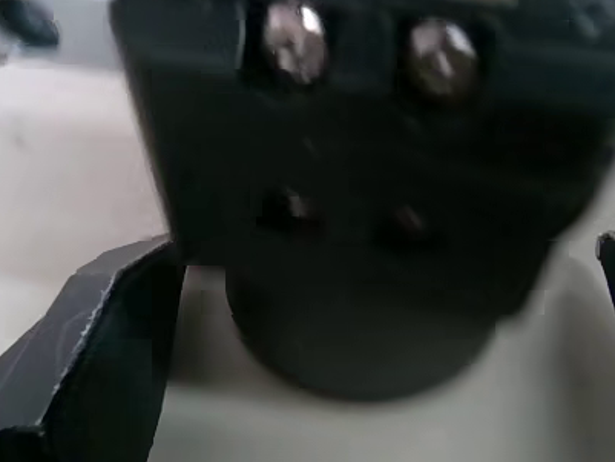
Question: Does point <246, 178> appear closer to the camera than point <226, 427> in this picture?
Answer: Yes

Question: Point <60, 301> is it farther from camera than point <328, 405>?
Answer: No

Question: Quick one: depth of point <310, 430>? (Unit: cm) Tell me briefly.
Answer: Along the camera's viewing axis, point <310, 430> is 9.0 cm out.

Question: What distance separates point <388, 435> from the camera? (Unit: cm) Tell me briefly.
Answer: The distance from the camera to point <388, 435> is 8.9 cm.

